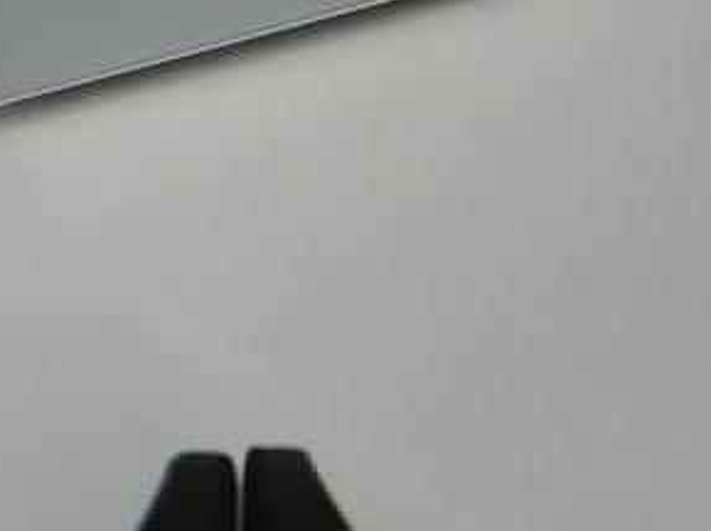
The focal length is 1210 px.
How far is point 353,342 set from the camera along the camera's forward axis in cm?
45.1

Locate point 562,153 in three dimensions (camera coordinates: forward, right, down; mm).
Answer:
(523, 87, -47)

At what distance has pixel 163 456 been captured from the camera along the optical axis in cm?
41.6

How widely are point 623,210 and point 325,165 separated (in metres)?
0.12

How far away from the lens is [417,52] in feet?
1.85

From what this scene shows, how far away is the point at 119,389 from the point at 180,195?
0.10m

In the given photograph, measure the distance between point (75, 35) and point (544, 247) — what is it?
212mm

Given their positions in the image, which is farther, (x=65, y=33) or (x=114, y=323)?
(x=65, y=33)

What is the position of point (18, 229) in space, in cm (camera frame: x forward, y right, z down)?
(48.1, -13.6, -1.4)

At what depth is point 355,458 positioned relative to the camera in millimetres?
419

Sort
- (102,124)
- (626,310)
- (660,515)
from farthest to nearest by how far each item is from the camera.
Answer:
(102,124) → (626,310) → (660,515)

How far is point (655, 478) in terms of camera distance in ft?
1.38

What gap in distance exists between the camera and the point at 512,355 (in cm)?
45.2

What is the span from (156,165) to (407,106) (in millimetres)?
115

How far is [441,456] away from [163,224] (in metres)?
0.15

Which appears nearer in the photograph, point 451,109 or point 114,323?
point 114,323

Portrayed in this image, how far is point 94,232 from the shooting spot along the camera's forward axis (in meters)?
0.48

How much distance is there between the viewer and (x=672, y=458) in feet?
1.40

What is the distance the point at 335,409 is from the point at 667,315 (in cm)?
13.1

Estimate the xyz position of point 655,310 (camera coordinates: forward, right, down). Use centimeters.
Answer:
(46.9, 11.1, 1.7)

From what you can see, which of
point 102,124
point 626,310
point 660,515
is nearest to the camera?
point 660,515

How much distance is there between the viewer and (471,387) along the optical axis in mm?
441
